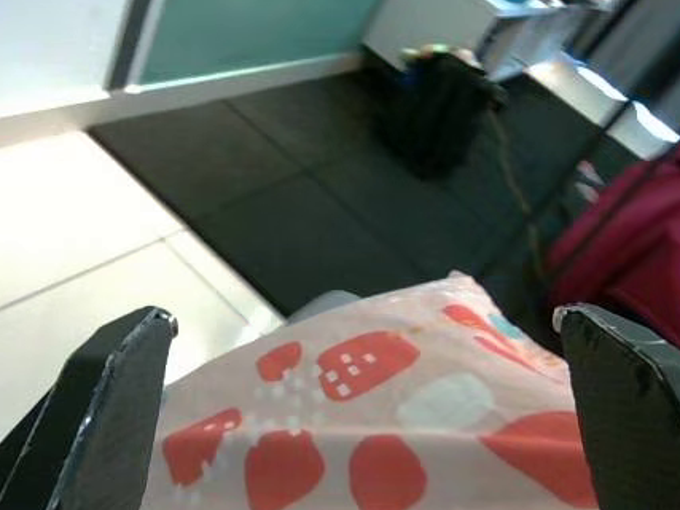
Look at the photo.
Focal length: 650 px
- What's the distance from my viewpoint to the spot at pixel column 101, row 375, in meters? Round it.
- Estimated at 0.08 meters.
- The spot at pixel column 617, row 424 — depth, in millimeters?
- Looks like 91 millimeters.
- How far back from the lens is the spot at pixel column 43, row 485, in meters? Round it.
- 0.07 meters or so.
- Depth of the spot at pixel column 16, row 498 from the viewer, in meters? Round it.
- Close to 0.06 meters.
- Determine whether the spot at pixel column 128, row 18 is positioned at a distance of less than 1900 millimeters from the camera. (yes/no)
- yes
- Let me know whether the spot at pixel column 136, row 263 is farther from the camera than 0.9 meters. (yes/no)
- yes
